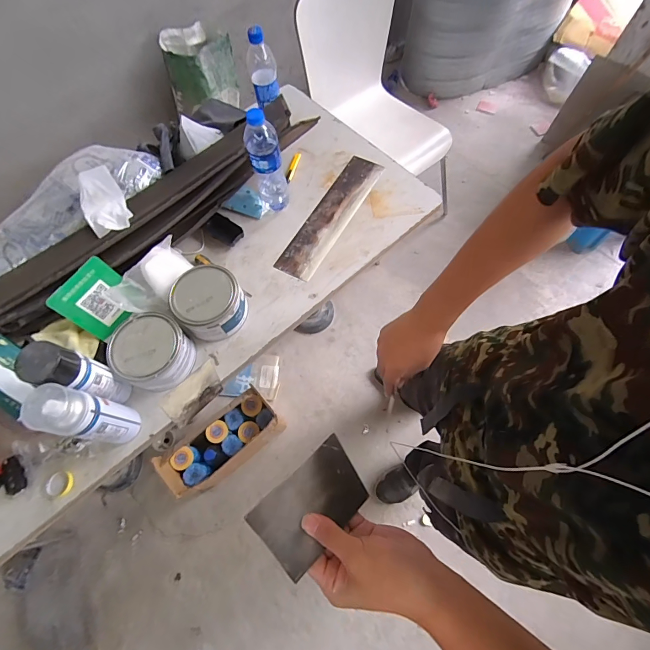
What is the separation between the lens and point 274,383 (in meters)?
1.389

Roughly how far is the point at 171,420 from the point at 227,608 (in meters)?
0.864

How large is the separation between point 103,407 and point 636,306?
2.203ft

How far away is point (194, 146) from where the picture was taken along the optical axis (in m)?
0.813

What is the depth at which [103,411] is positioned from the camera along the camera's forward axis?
573mm

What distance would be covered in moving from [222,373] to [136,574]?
948 millimetres

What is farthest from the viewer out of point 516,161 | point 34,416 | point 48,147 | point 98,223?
point 516,161

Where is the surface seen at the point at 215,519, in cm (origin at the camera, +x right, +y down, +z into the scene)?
(-38.3, 68.1, 127.1)

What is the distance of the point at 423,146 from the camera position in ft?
4.420

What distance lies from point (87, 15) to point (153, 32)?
20.1cm

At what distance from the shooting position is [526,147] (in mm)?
1832

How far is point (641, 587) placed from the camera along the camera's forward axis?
244 mm

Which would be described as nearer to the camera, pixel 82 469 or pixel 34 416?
pixel 34 416

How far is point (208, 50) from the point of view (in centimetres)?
124.5

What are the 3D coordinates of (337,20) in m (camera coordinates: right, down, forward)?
(0.039, -0.954, 1.136)

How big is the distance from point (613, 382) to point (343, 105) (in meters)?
1.418

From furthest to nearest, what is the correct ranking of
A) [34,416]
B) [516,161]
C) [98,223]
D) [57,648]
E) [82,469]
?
[516,161], [57,648], [98,223], [82,469], [34,416]

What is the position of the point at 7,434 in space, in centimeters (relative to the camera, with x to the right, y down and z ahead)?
(-56.5, 19.6, 64.5)

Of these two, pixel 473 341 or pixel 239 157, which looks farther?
pixel 239 157

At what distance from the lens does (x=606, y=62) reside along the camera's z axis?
1.536 m

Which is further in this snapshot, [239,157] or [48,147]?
[48,147]

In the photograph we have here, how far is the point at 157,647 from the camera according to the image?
110.2cm

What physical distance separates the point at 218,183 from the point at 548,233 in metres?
0.621
